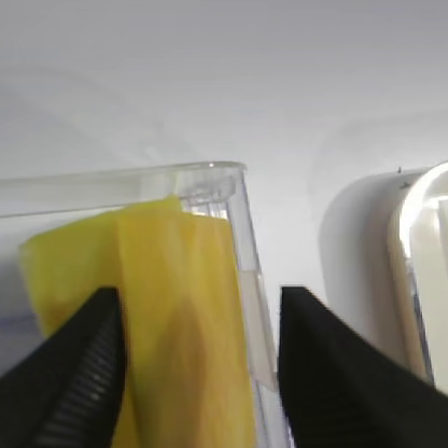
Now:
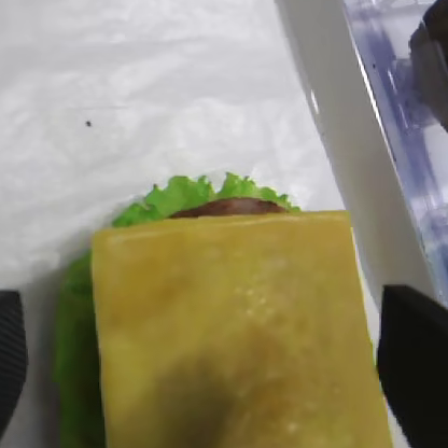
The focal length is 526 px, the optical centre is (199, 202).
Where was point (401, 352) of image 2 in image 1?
on the gripper
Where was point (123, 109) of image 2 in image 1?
out of view
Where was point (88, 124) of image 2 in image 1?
out of view
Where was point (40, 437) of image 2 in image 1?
on the gripper
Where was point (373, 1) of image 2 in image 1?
out of view
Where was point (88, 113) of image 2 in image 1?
out of view
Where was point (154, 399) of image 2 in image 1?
on the gripper
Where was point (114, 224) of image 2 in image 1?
out of view
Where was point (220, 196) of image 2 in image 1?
out of view
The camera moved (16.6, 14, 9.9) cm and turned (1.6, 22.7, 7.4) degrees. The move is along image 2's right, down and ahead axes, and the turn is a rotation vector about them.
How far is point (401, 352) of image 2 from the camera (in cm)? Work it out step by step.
Same point in image 1: it moves with the camera, so can't triangulate
Depth by eye ≈ 10.7 cm
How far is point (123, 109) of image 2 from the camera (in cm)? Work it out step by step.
Same point in image 1: out of view, so can't triangulate
Depth by eye ≈ 19.4 cm
